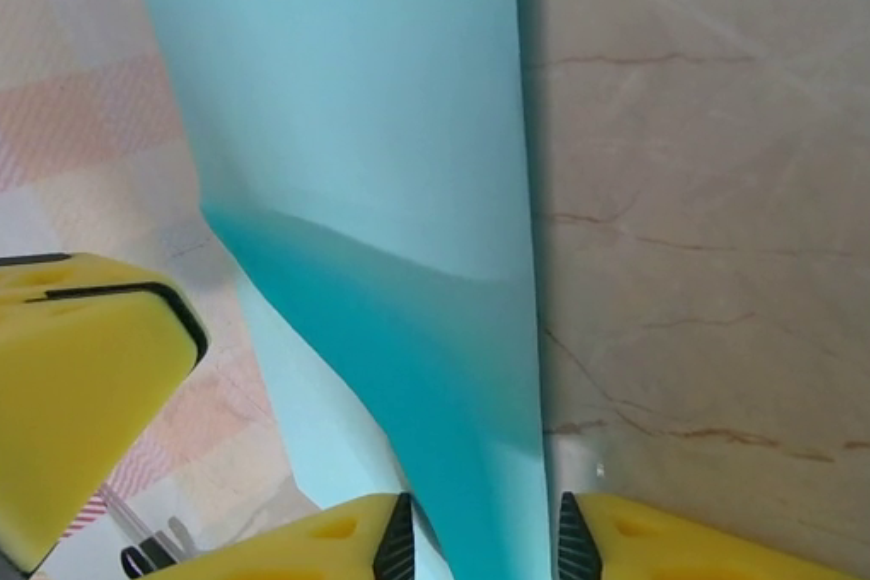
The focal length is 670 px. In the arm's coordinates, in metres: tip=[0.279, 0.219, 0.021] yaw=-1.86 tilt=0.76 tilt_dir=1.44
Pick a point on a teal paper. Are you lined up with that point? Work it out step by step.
Teal paper: pixel (333, 2)
Where the gripper would land if lowered vertically: (538, 478)
Offset right in the picture ≈ -0.037 m
Offset up in the picture ≈ 0.062 m
Picture right, in the arm's axes = (cos(yaw), sin(yaw)) = (cos(-1.86), sin(-1.86)) = (-0.285, -0.958)
Picture up, in the arm's axes = (-sin(yaw), cos(yaw)) = (0.958, -0.285)
Move = offset right × picture right + offset up × picture up = -0.037 × (-0.285, -0.958) + 0.062 × (0.958, -0.285) = (0.070, 0.018) m
Target = tip + move = (0.279, 0.219) + (0.070, 0.018) = (0.349, 0.237) m
Distance to move = √(0.070² + 0.018²) = 0.072 m
Lined up (within 0.02 m)? 0.072 ≥ 0.02, so no
